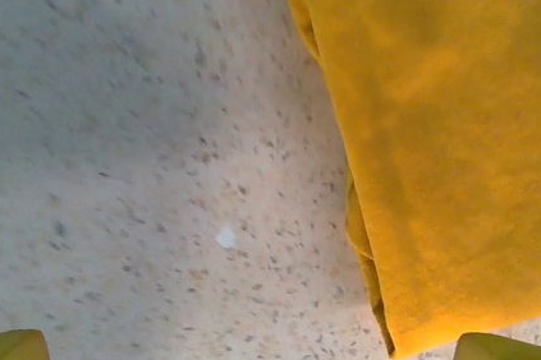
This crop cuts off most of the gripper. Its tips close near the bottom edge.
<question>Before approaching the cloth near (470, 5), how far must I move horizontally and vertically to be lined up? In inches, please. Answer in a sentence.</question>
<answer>Adjust 3.1in to the right and 1.8in up.</answer>
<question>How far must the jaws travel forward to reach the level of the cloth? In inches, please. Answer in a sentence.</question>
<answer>It's 4.8in.</answer>
